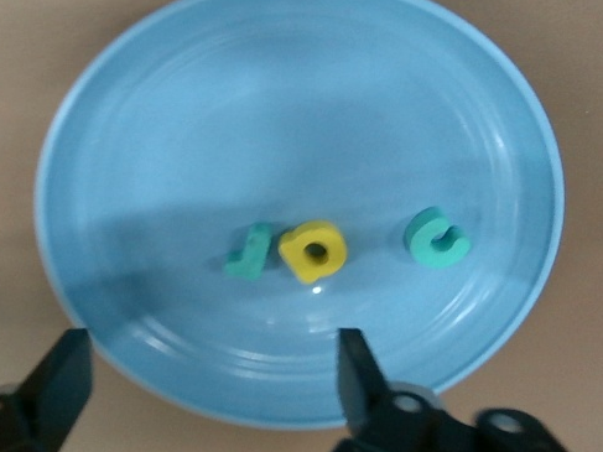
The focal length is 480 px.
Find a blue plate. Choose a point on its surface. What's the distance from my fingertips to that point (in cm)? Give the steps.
Where the fingertips would meet: pixel (215, 344), depth ≈ 16.4 cm
Blue plate: pixel (284, 100), depth ≈ 18.2 cm
Ahead = object depth - fingertip depth = 18.2 - 16.4 = 1.8 cm
Right of the fingertips ≈ 2.5 cm
Down from the fingertips ≈ -8.6 cm
Total distance = √(ahead² + right² + down²) = √(1.8² + 2.5² + (-8.6)²) = 9.1 cm
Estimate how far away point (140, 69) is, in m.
0.171
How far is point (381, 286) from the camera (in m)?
0.211
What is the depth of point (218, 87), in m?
0.180
